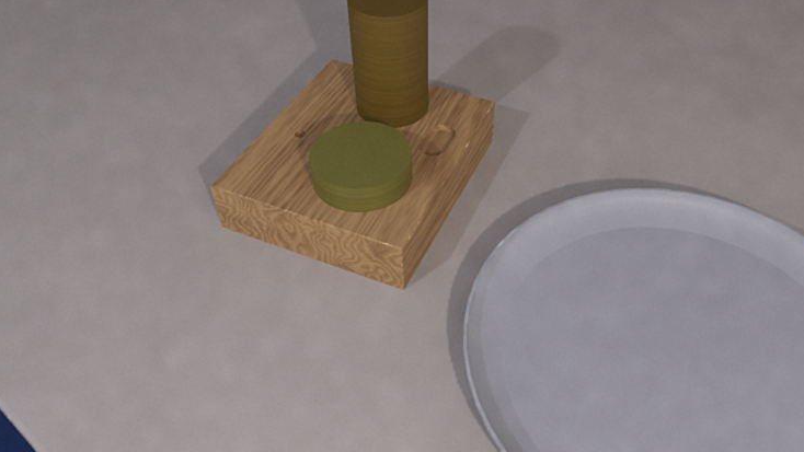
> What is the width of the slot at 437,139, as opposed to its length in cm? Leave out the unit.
1.4
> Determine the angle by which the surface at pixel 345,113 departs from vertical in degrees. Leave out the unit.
90
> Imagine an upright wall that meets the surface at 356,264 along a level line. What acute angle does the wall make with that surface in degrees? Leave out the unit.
0
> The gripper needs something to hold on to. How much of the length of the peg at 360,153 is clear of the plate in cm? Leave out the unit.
1.5
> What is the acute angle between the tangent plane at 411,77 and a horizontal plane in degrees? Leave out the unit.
90
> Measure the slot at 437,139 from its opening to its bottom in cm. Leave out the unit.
0.4
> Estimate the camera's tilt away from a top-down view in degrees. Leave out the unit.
43
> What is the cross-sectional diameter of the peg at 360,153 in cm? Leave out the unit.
4.9
